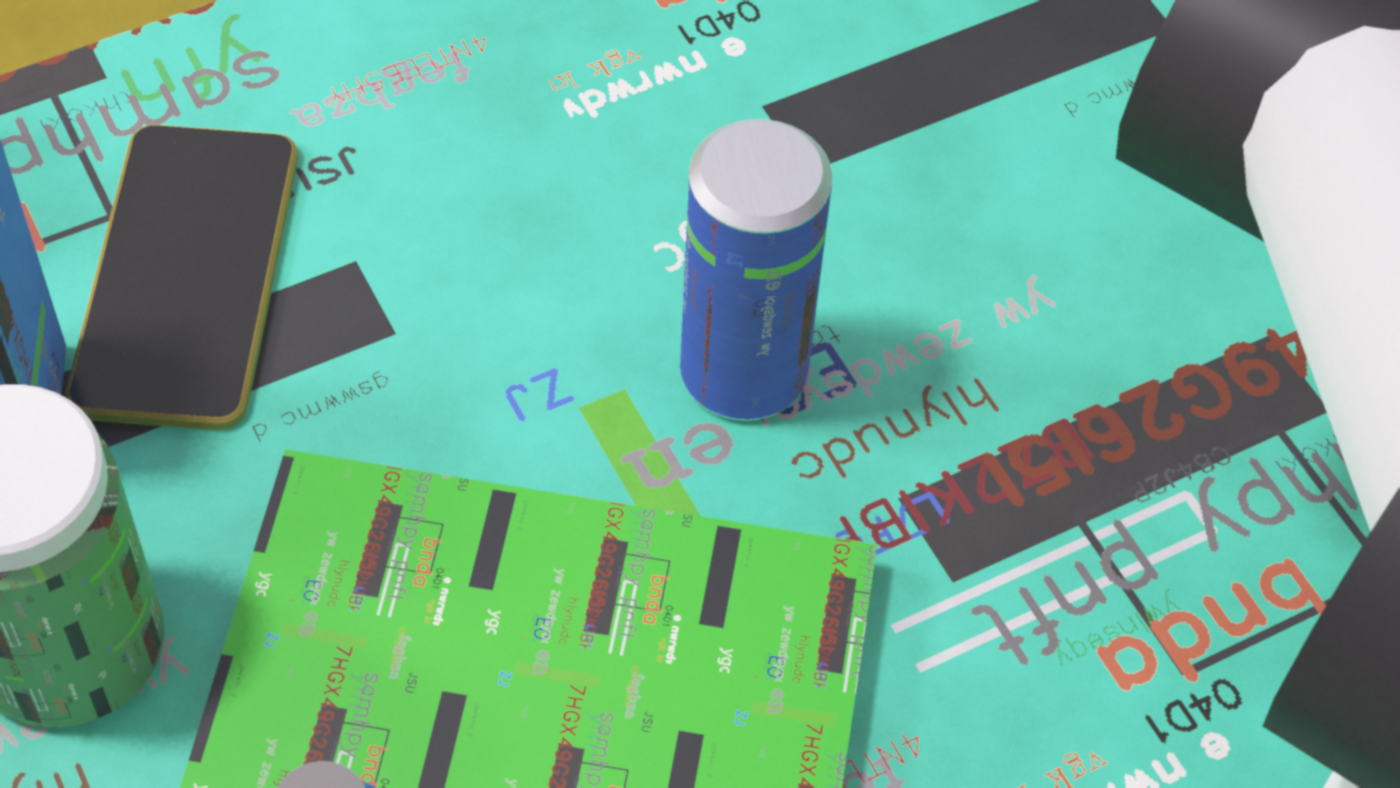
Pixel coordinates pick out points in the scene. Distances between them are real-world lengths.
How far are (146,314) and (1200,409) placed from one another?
1.430 ft

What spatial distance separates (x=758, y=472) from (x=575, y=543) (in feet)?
0.28

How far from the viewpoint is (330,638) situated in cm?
91.5

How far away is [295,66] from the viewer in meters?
1.09

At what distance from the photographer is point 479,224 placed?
104.7cm

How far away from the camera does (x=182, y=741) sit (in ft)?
2.98

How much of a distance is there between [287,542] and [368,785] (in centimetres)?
15.7

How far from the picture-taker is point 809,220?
35.10 inches

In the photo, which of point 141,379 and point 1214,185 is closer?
point 1214,185

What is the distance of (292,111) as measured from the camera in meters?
1.08

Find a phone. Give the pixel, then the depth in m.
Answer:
(184, 278), 1.016 m

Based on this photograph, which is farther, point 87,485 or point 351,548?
point 351,548

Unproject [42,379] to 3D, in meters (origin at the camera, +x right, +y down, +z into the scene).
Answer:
(-0.257, -0.006, 0.956)

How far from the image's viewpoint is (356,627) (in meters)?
0.92

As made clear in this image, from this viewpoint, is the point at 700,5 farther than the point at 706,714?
Yes

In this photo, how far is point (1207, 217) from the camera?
1.06m

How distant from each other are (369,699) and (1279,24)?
0.41 m

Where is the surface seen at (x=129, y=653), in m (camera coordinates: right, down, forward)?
(-0.208, 0.095, 0.891)
